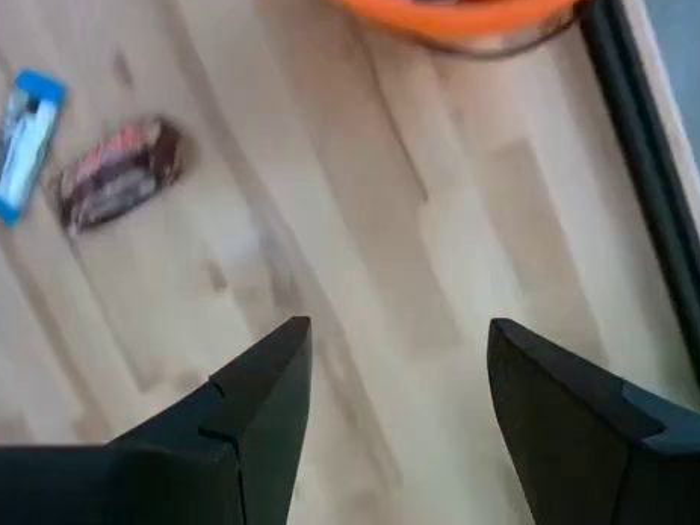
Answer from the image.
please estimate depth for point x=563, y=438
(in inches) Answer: 3.0 inches
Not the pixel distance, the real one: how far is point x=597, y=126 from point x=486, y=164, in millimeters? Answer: 76 millimeters
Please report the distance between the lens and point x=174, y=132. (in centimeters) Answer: 30.7 centimeters
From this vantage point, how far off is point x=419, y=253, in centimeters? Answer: 32.5 centimeters
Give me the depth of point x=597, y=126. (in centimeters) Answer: 31.0 centimeters
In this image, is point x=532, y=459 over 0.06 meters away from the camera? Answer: yes
